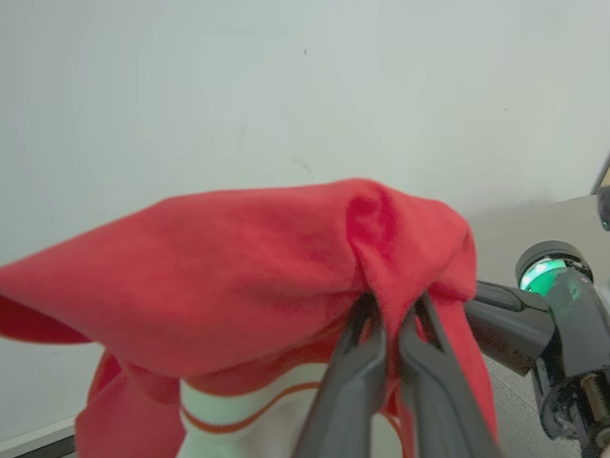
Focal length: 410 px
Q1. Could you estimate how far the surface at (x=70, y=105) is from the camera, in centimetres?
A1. I'd say 47 cm.

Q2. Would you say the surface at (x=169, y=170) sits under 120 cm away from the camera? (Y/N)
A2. Y

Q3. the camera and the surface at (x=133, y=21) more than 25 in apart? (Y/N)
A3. N

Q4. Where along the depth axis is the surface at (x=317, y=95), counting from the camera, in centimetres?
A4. Looks like 63 cm.

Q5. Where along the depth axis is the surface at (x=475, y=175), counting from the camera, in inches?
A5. Close to 37 in.

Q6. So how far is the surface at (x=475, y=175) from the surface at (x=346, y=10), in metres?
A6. Best guess: 0.53 m.

